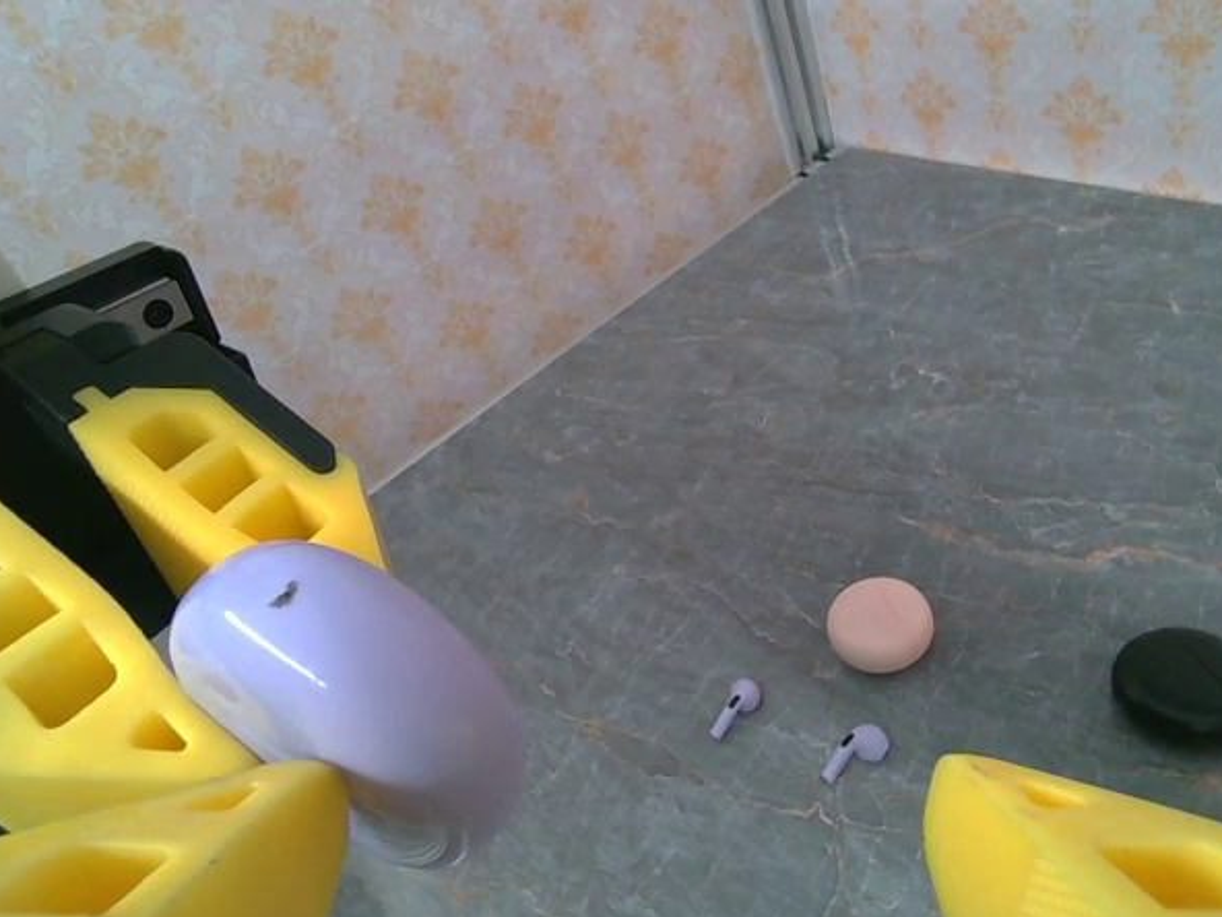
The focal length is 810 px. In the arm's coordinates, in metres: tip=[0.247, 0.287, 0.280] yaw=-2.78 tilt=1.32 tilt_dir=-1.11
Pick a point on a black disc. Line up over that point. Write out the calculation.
Black disc: pixel (1183, 682)
Going straight down, the gripper lands: below the image
Offset right in the image ≈ 0.136 m
Offset up in the image ≈ 0.134 m
Image right, in the arm's axes = (cos(yaw), sin(yaw)) = (cos(-2.78), sin(-2.78)) = (-0.935, -0.354)
Image up, in the arm's axes = (-sin(yaw), cos(yaw)) = (0.354, -0.935)
Move = offset right × image right + offset up × image up = 0.136 × (-0.935, -0.354) + 0.134 × (0.354, -0.935) = (-0.080, -0.173) m
New position = tip + move = (0.247, 0.287) + (-0.080, -0.173) = (0.167, 0.114) m
Length of the move = √((-0.080)² + (-0.173)²) = 0.191 m
Lined up before moving (within 0.02 m)? 0.191 ≥ 0.02, so no
